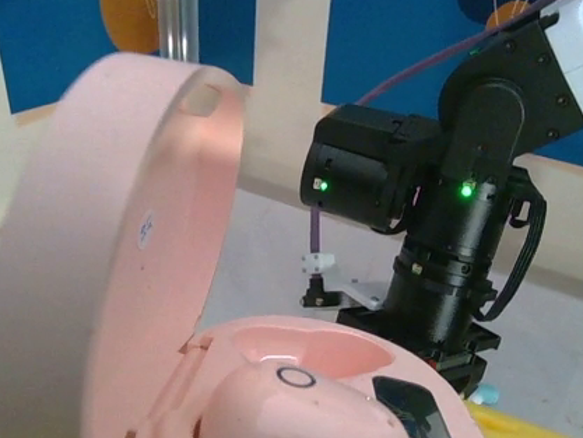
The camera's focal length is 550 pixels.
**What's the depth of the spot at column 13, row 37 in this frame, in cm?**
61.7 centimeters

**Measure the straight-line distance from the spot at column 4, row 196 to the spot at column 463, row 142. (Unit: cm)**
57.1 centimeters

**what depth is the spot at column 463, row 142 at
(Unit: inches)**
11.0 inches

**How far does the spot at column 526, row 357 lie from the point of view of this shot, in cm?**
51.4 centimeters

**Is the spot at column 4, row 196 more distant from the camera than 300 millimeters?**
yep

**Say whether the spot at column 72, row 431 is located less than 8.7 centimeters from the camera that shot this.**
yep

